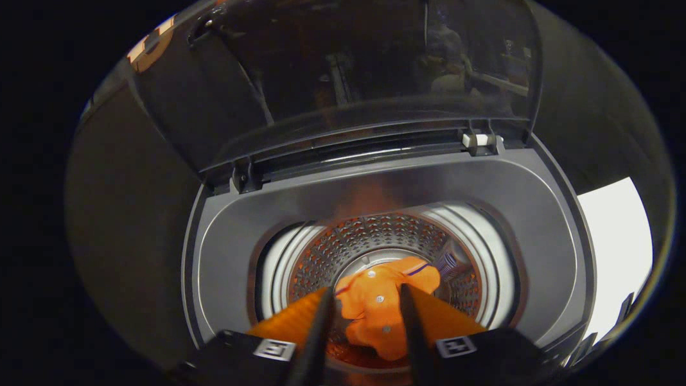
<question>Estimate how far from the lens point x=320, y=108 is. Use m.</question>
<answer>0.199 m.</answer>
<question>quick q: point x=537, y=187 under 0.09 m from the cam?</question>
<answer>No.</answer>
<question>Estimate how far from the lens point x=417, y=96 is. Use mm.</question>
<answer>181 mm.</answer>
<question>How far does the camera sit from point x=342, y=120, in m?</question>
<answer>0.207 m.</answer>
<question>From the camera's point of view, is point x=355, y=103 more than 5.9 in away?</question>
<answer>Yes.</answer>
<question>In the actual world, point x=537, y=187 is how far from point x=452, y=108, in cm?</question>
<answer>13.0 cm.</answer>
